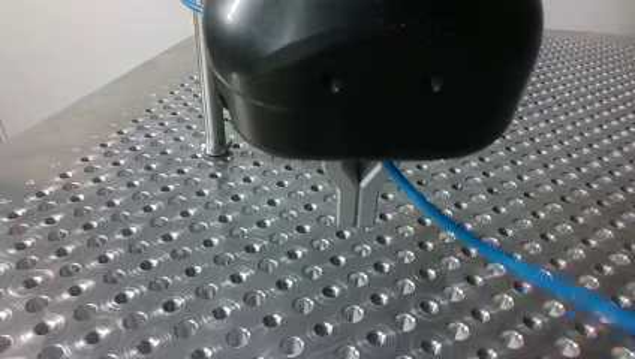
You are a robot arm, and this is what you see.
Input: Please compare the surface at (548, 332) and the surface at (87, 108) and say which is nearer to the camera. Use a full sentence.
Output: Checking the surface at (548, 332) against the surface at (87, 108), the one with less depth is the surface at (548, 332).
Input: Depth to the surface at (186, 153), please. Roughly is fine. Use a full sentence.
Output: The camera's distance to the surface at (186, 153) comes out to 0.29 m.
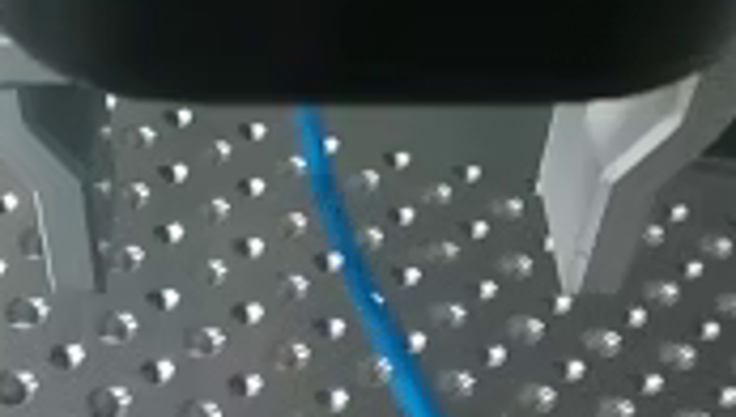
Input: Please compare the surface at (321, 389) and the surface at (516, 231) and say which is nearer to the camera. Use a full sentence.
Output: Checking the surface at (321, 389) against the surface at (516, 231), the one with less depth is the surface at (321, 389).
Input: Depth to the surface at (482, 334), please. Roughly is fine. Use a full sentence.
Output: The camera's distance to the surface at (482, 334) comes out to 0.32 m.
